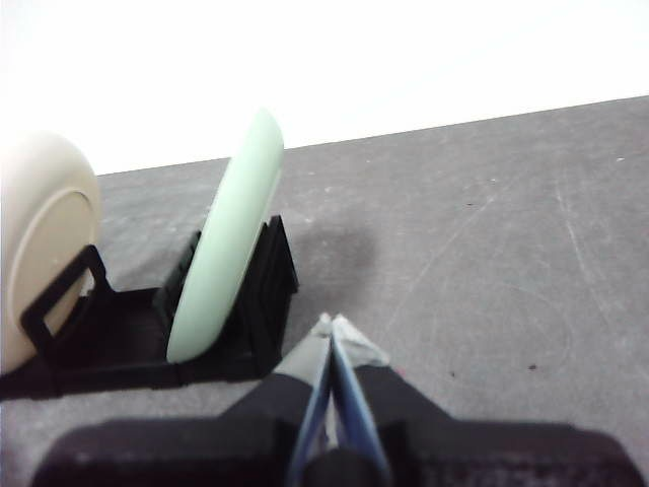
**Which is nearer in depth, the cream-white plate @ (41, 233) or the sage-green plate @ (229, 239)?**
The sage-green plate

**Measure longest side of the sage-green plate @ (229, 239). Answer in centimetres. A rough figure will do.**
17 centimeters

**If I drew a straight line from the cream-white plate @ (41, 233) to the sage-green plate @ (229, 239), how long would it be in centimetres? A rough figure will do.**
17 centimeters

